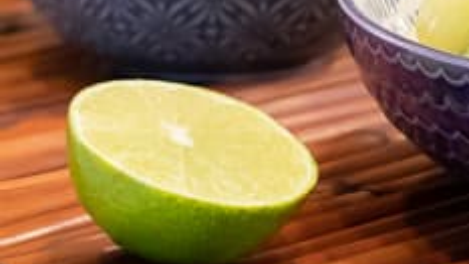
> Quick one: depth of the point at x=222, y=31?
approx. 959 mm
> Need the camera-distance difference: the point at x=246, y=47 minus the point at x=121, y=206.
approx. 146 mm
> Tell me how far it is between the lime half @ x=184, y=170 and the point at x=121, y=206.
approx. 16 mm
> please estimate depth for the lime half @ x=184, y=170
approx. 826 mm
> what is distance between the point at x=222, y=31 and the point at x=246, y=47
approx. 9 mm
